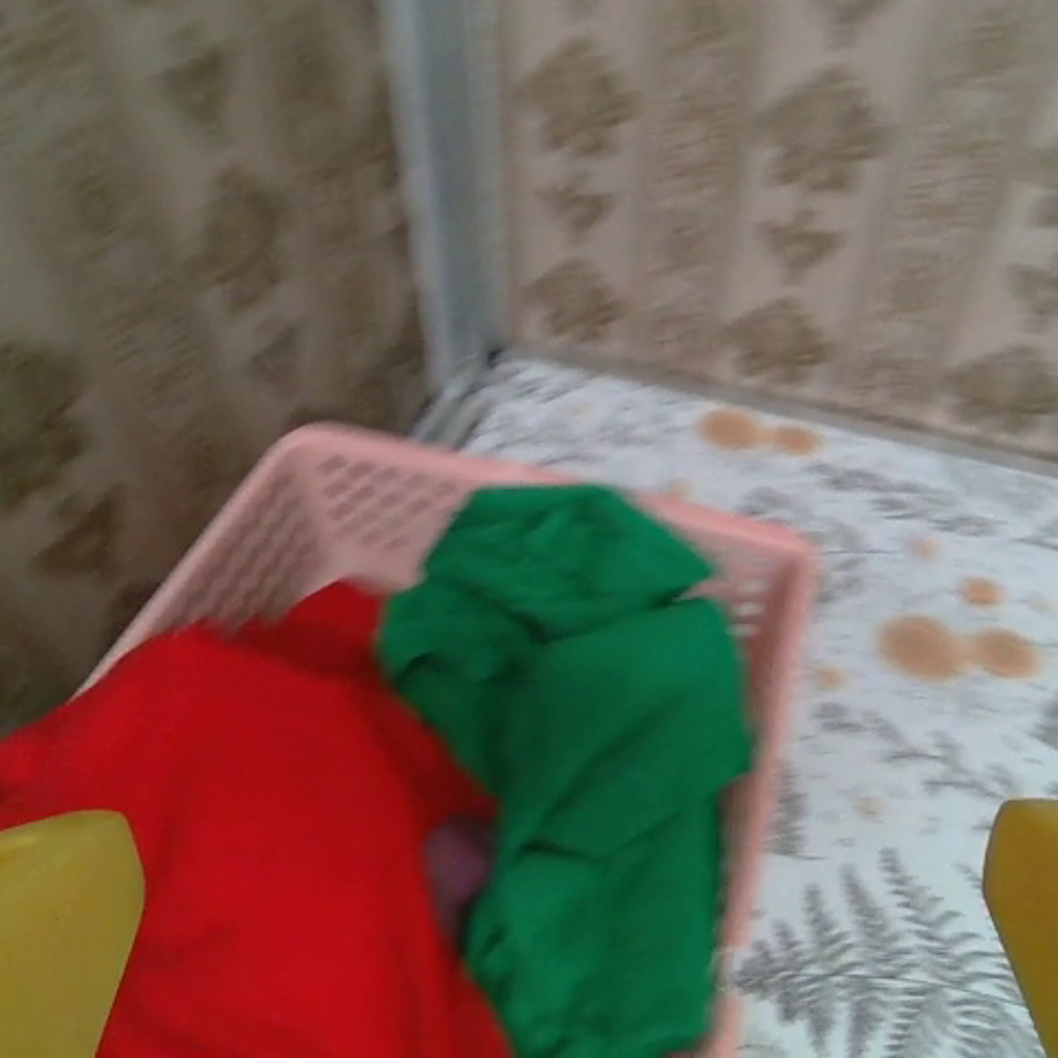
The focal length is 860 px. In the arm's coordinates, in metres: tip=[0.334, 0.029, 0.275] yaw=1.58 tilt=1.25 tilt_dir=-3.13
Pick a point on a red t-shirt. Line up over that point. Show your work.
Red t-shirt: pixel (254, 794)
Where the gripper would land: below the picture
Offset right in the picture: about -0.091 m
Offset up in the picture: about 0.086 m
Picture right, in the arm's axes = (cos(yaw), sin(yaw)) = (cos(1.58), sin(1.58)) = (-0.009, 1.000)
Picture up, in the arm's axes = (-sin(yaw), cos(yaw)) = (-1.000, -0.009)
Move = offset right * picture right + offset up * picture up = -0.091 * (-0.009, 1.000) + 0.086 * (-1.000, -0.009) = (-0.085, -0.092) m
Goal = tip + move = (0.334, 0.029) + (-0.085, -0.092) = (0.249, -0.063) m
Length of the move = sqrt((-0.085)^2 + (-0.092)^2) = 0.125 m
Already lined up (within 0.02 m)? 0.125 >= 0.02, so no
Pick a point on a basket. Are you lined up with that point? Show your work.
Basket: pixel (779, 591)
Where the gripper would land: below the picture
Offset right in the picture: about 0.096 m
Offset up in the picture: about 0.201 m
Picture right, in the arm's axes = (cos(yaw), sin(yaw)) = (cos(1.58), sin(1.58)) = (-0.009, 1.000)
Picture up, in the arm's axes = (-sin(yaw), cos(yaw)) = (-1.000, -0.009)
Move = offset right * picture right + offset up * picture up = 0.096 * (-0.009, 1.000) + 0.201 * (-1.000, -0.009) = (-0.202, 0.094) m
Goal = tip + move = (0.334, 0.029) + (-0.202, 0.094) = (0.132, 0.123) m
Length of the move = sqrt((-0.202)^2 + 0.094^2) = 0.223 m
Lined up (within 0.02 m)? 0.223 >= 0.02, so no
